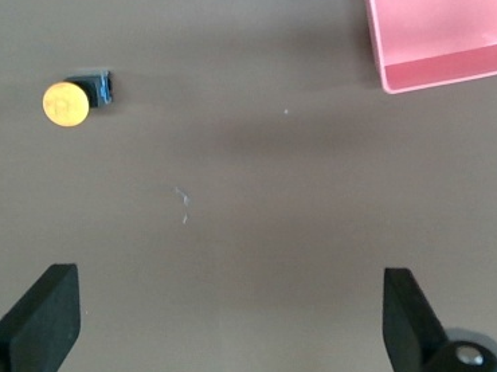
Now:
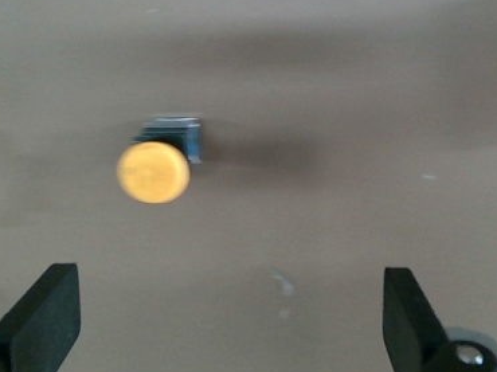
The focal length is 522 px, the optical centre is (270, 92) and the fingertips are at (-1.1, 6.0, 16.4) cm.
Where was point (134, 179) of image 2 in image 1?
[53, 108]
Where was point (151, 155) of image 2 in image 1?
[64, 91]
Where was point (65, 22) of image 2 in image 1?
[8, 1]
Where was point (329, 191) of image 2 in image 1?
[210, 123]
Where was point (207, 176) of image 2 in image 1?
[116, 112]
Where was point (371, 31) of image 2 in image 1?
[232, 3]
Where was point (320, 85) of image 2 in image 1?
[197, 43]
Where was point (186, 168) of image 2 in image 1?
[88, 100]
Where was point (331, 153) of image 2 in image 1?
[209, 94]
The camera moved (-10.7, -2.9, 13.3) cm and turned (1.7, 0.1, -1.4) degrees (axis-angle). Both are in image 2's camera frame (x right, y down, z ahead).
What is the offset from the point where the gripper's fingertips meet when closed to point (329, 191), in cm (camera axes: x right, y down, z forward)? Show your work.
Same point in image 1: (210, 123)
Lens distortion: small
With the camera's turn undone = (210, 123) rotated by (-1.7, -0.1, 1.4) degrees = (208, 137)
Disparity in x = 208 − 329 = -121 px
Pixels from centre = 208 − 270 = -62 px
Depth = (focal length × move right − pixels from centre × move ahead) / disparity = (522 × (-10.7) − (-62) × 13.3) / (-121) = (-5585.4 − (-824.6)) / (-121) = -4760.8 / (-121) = 39.3 cm
Right of the camera = (x − centre x) × depth / focal length = (329 − 270) × 39.3 / 522 = 4.4 cm
Down from the camera = (y − centre y) × depth / focal length = (191 − 92) × 39.3 / 522 = 7.5 cm
From the fingertips = (right, down, depth) − fingertips = (4.4, 7.5, 39.3) − (-1.1, 6.0, 16.4) = (5.5, 1.5, 22.9) cm
Would closing now pinch that exact spot? no
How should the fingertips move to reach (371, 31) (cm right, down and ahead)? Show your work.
Same point in image 1: (232, 3)
Lens distortion: small
With the camera's turn undone = (232, 3) rotated by (-1.7, -0.1, 1.4) degrees = (233, 18)
Disparity in x = 233 − 371 = -138 px
Pixels from centre = 233 − 270 = -37 px
Depth = (focal length × move right − pixels from centre × move ahead) / disparity = (522 × (-10.7) − (-37) × 13.3) / (-138) = (-5585.4 − (-492.1)) / (-138) = -5093.3 / (-138) = 36.9 cm
Right of the camera = (x − centre x) × depth / focal length = (371 − 270) × 36.9 / 522 = 7.1 cm
Down from the camera = (y − centre y) × depth / focal length = (31 − 92) × 36.9 / 522 = -4.3 cm
From the fingertips = (right, down, depth) − fingertips = (7.1, -4.3, 36.9) − (-1.1, 6.0, 16.4) = (8.2, -10.3, 20.5) cm
Would closing now pinch that exact spot? no
